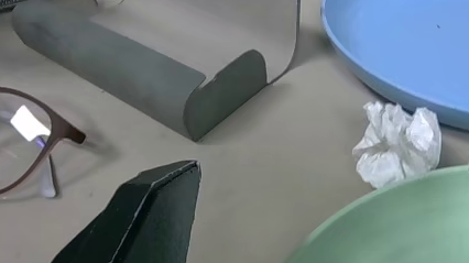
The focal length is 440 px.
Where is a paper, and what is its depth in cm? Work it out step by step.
Pixel: (397, 150)
Opposite edges: (359, 142), (440, 153)
Apparent size = sqrt((440 - 359)^2 + (153 - 142)^2) = 82 px
Real size ≈ 3.1 cm
Distance = focal length * real size / apparent size = 440 * 3.1 / 82 = 16.6 cm
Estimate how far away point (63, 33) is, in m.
0.232
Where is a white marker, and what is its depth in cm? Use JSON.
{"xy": [1, 0], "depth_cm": 29.5}
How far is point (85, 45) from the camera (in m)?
0.223
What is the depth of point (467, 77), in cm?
23.2
